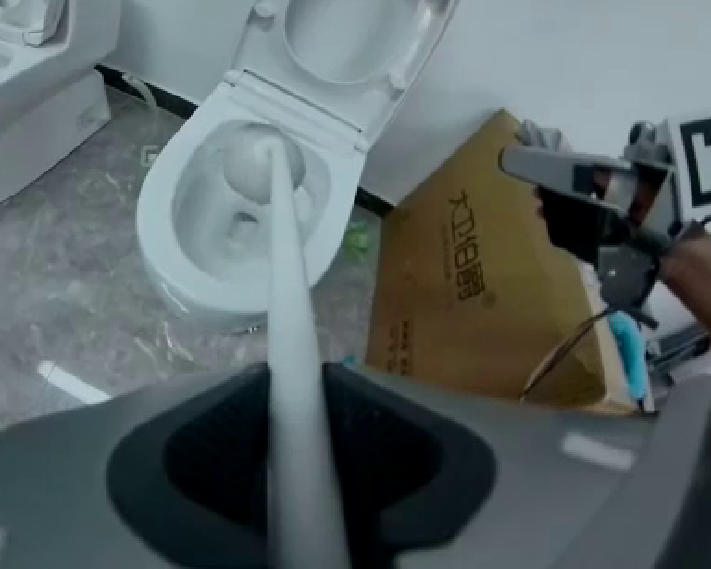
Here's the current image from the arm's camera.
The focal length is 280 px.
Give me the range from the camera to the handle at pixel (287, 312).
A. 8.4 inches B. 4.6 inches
B.

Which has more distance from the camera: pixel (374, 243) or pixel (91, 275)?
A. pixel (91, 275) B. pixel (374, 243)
B.

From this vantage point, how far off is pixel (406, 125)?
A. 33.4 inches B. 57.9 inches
A.

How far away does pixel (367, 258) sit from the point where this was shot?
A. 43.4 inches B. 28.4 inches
A.

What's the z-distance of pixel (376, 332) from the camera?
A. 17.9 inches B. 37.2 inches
B.

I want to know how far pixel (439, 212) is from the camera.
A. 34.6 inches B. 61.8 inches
A.

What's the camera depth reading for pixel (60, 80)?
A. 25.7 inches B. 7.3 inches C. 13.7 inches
C.

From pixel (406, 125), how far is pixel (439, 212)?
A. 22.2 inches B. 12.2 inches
B.

